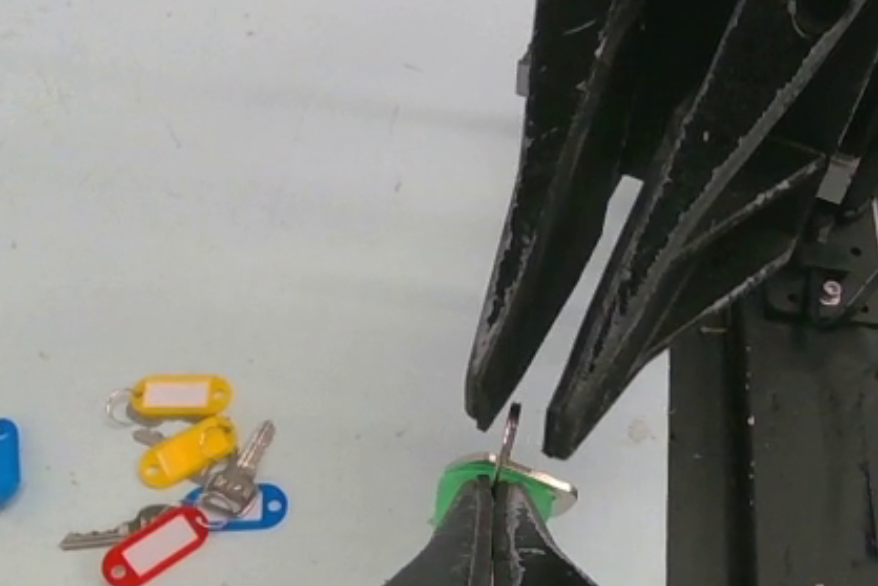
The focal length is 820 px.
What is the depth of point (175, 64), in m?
0.529
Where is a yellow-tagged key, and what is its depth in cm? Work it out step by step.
Location: (173, 461)
Edge pixels: (142, 476), (234, 430)
Size in pixels = √((234 − 142)² + (476 − 430)²) = 103 px
True size ≈ 4.8 cm
Distance = focal length × true size ÷ size in pixels = 820 × 4.8 ÷ 103 = 38.2 cm
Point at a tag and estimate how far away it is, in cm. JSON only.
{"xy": [179, 534], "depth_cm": 37.0}
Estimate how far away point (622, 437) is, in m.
0.421
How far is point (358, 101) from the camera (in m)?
0.524
